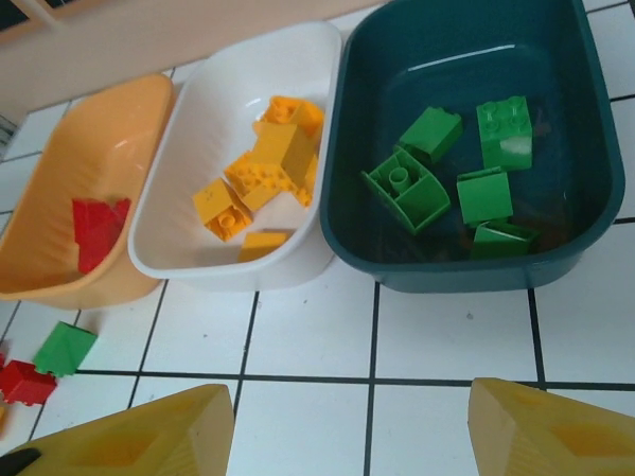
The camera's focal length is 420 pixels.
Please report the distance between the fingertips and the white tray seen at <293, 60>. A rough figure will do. Around 37cm to the white tray seen at <293, 60>.
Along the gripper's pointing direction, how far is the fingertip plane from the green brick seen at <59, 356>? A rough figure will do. 21cm more.
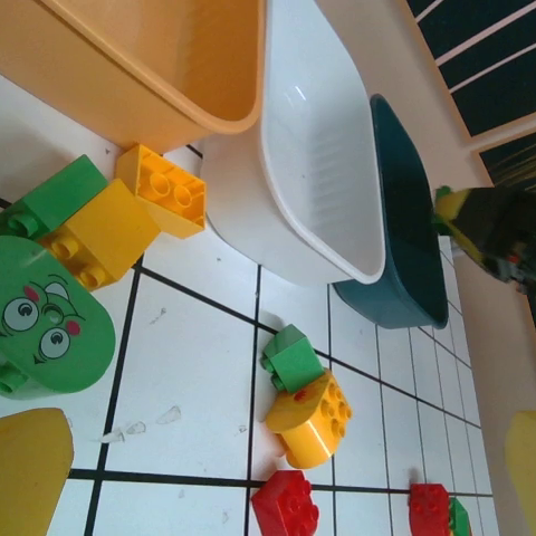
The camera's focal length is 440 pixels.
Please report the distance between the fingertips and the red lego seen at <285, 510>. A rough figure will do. Around 19cm to the red lego seen at <285, 510>.
